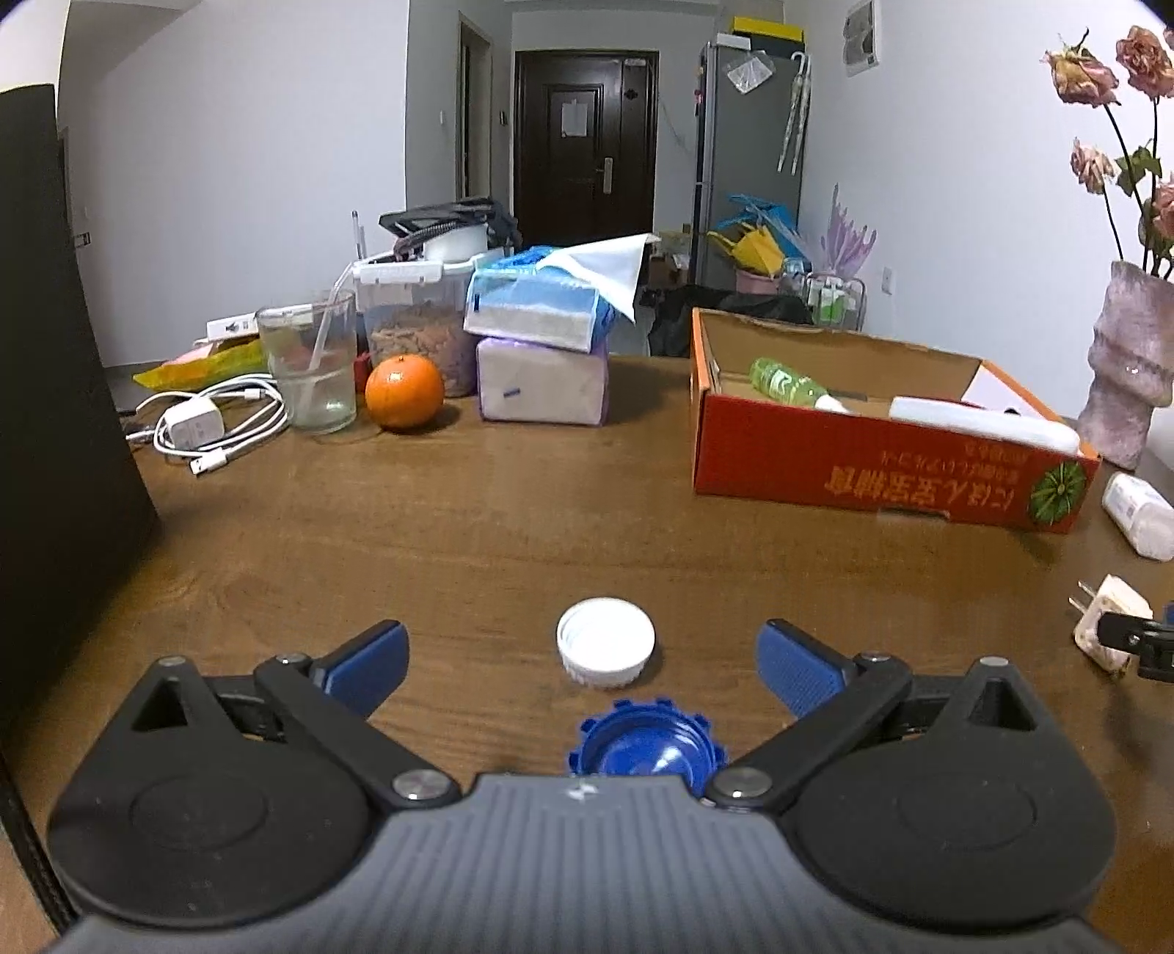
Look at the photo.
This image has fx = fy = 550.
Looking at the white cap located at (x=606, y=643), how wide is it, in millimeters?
Around 41 millimeters, I'd say.
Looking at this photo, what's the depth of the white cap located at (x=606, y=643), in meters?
It's about 0.218 meters away.
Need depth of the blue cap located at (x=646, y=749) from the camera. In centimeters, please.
The depth is 18.1 centimeters.
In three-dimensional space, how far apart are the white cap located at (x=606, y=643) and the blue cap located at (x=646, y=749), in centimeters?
It comes to 5.0 centimeters.
